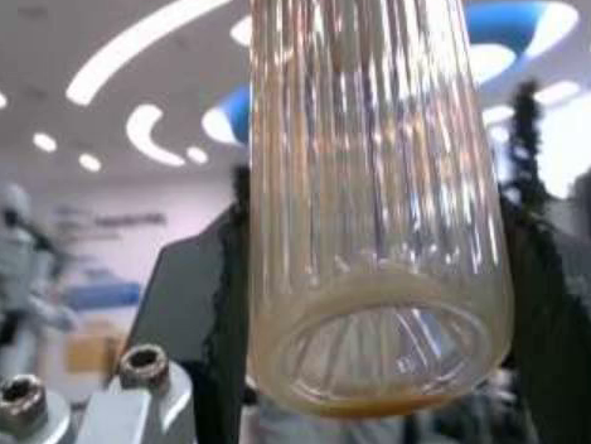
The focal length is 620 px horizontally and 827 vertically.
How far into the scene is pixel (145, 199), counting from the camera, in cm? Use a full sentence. Pixel (145, 199) sits 641.5cm from the camera.
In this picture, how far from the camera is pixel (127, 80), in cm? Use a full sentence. Along the camera's viewing axis, pixel (127, 80) is 562.8cm out.
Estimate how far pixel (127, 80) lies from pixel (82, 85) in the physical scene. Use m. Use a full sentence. The distance separating pixel (82, 85) and pixel (127, 80) is roughly 0.406m.
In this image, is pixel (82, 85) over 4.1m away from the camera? yes
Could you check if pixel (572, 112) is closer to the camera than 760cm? yes
